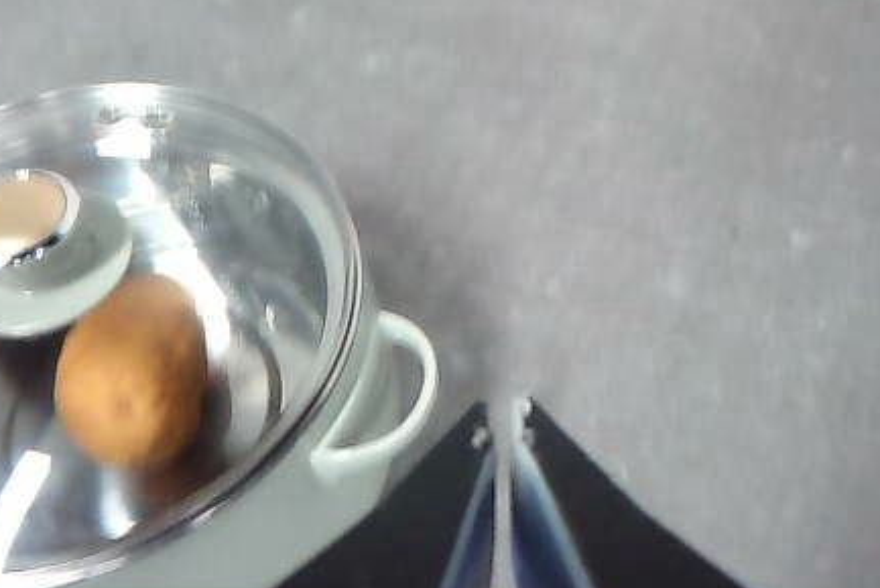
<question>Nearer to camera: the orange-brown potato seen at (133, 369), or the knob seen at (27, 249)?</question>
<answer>The knob</answer>
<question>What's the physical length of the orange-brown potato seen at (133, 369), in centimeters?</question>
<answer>8.9 centimeters</answer>
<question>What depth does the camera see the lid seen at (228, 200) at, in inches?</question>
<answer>18.0 inches</answer>
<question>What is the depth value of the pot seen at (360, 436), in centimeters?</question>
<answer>37.6 centimeters</answer>
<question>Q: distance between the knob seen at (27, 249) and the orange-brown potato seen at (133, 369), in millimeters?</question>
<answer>89 millimeters</answer>
